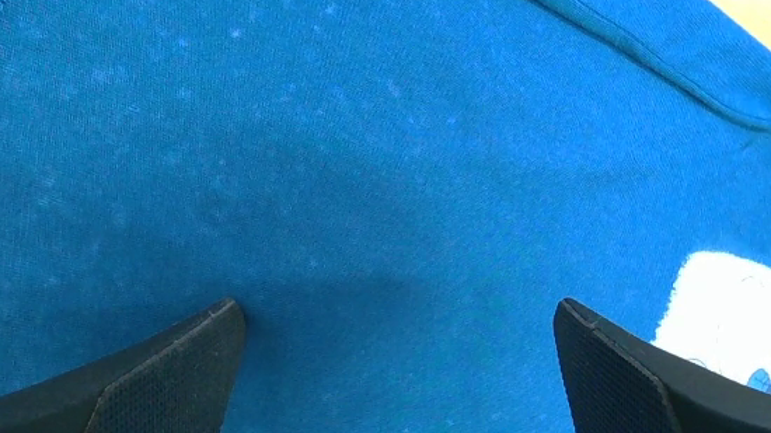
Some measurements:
Operator: Is the closest approach of the TCP's axis to the blue fabric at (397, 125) within 5 centimeters?
(A) Yes
(B) No
Robot: (A)
Operator: Along the approach vector, what's the offset from the TCP to the blue fabric?
(A) 3.8 centimeters
(B) 2.6 centimeters
(C) 5.4 centimeters
(D) 7.6 centimeters
Robot: (C)
